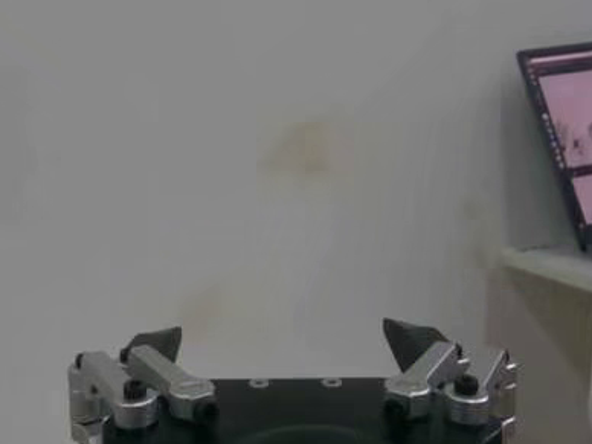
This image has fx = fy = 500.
Q: I want to know how far the point at (x=548, y=34) is from the camera. Report lengths in centimetres.
A: It's roughly 69.2 cm from the lens.
Q: Judging by depth only, is the point at (x=493, y=61) nearer to the viewer than the point at (x=308, y=429)?
A: No
Q: What's the depth to the point at (x=354, y=359) (centimetres)?
A: About 66.7 cm from the camera.
Q: I want the depth gap: how far behind the point at (x=165, y=403) is the point at (x=560, y=173) (centimetres)?
A: Looks like 47.6 cm.
Q: What distance is the point at (x=118, y=45) from the camera at (centimetres)?
A: Somewhere near 55.7 cm.
Q: Let me check the distance from the point at (x=560, y=173) to the point at (x=165, y=403). Report lengths in centimetres.
A: They're about 60.6 cm apart.
